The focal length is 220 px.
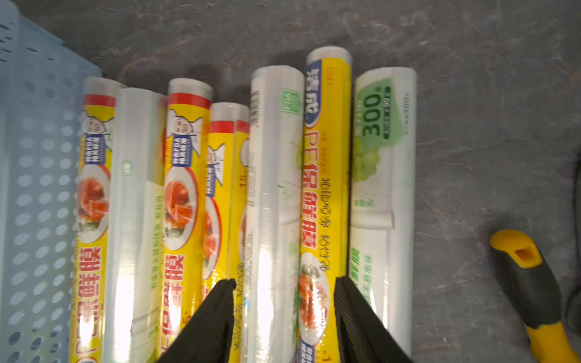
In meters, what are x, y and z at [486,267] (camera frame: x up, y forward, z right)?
(-0.072, 0.210, 0.176)

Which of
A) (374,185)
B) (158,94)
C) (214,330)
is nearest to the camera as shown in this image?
(214,330)

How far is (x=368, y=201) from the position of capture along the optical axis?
0.177m

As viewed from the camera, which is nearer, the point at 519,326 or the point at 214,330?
the point at 214,330

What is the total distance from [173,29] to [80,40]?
0.380 ft

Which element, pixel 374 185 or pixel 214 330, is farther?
pixel 374 185

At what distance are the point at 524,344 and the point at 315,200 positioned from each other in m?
0.219

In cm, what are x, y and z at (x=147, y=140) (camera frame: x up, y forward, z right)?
(3.5, 19.4, -12.9)

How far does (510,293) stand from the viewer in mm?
194

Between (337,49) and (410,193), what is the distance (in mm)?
125

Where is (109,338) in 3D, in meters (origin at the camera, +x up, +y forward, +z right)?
(-0.129, 0.195, -0.160)

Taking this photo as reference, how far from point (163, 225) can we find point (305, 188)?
131mm

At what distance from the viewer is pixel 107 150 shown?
0.203m

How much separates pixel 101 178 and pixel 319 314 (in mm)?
226

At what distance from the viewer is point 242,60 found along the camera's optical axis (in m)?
0.228

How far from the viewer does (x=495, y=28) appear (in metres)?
0.209

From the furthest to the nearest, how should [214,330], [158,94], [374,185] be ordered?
[158,94], [374,185], [214,330]

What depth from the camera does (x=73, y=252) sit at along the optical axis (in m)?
0.213

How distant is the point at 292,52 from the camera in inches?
8.80

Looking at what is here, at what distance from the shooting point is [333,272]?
18.3cm

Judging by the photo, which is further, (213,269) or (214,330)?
(213,269)

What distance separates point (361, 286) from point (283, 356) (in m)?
0.082

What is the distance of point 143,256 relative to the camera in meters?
0.196
